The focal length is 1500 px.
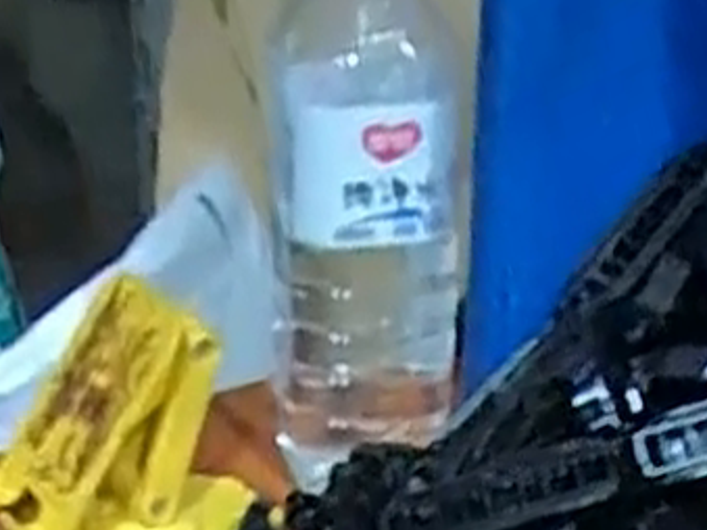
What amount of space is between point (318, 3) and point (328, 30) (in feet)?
0.047

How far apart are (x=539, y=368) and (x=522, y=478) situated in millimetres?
55

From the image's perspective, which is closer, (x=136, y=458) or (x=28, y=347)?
(x=136, y=458)

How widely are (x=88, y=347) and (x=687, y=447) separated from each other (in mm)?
208

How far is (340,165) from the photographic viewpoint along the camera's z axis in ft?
1.672

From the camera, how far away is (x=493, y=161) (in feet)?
1.701

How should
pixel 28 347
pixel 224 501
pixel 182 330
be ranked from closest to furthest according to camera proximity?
pixel 182 330 → pixel 224 501 → pixel 28 347

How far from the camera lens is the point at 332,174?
508mm

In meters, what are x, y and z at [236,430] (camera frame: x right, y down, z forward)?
(-0.047, 0.066, 0.598)

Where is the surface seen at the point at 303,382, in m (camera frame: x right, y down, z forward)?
(-0.019, 0.045, 0.565)

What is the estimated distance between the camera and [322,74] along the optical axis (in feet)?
1.704

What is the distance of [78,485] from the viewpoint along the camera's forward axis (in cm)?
48.3

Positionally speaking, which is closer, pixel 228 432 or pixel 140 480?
pixel 140 480

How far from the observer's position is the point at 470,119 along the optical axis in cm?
50.1

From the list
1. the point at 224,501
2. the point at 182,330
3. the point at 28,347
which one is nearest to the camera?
the point at 182,330

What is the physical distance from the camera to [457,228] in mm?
525

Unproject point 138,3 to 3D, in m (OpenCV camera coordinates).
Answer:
(-0.350, -0.425, 2.504)

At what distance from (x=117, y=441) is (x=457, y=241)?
5.40 inches

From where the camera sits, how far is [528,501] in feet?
1.399

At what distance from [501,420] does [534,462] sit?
0.031 meters

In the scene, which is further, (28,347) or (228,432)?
(28,347)

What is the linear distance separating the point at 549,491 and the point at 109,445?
0.149 meters

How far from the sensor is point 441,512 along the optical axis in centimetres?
43.3
